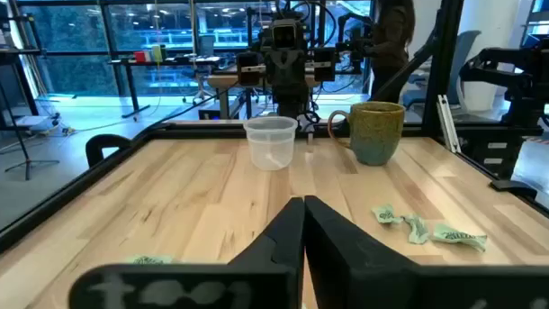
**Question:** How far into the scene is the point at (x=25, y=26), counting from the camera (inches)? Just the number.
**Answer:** 142.9

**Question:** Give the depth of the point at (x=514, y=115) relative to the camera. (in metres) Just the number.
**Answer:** 0.768

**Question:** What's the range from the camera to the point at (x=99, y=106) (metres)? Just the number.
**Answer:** 4.694

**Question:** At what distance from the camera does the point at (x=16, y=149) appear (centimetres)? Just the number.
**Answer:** 312.6

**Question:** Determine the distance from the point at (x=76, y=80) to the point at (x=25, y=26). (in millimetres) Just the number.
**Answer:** 1018

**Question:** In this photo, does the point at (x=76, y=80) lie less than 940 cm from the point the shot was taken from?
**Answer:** yes

